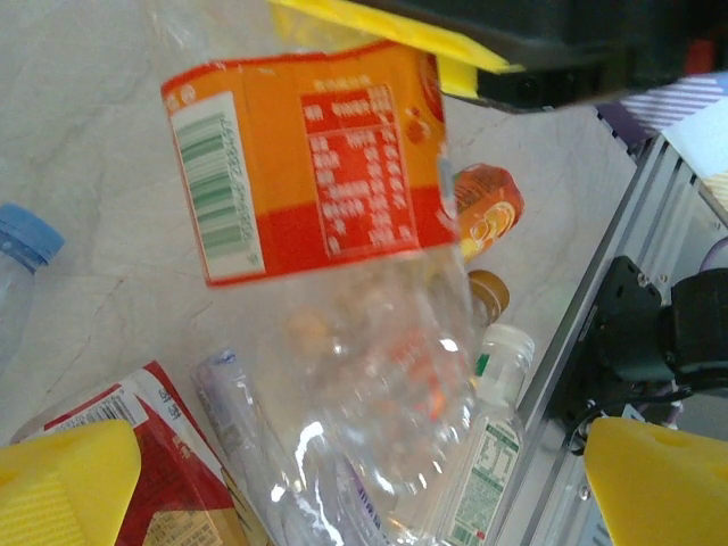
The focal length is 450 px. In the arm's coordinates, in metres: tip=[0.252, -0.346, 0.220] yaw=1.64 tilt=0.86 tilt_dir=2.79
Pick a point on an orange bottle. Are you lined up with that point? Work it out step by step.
Orange bottle: pixel (488, 205)
Going straight down, the gripper lands at: (222, 426)
Offset right in the image ≈ 0.165 m
Offset up in the image ≈ 0.147 m
Image right, in the arm's axes = (cos(yaw), sin(yaw)) = (cos(1.64), sin(1.64)) = (-0.069, 0.998)
Image up, in the arm's axes = (-sin(yaw), cos(yaw)) = (-0.998, -0.069)
Move = offset right × image right + offset up × image up = 0.165 × (-0.069, 0.998) + 0.147 × (-0.998, -0.069) = (-0.158, 0.155) m
Target = tip + move = (0.252, -0.346) + (-0.158, 0.155) = (0.094, -0.191) m
Distance to move = √((-0.158)² + 0.155²) = 0.221 m
Lined up (within 0.02 m)? 0.221 ≥ 0.02, so no
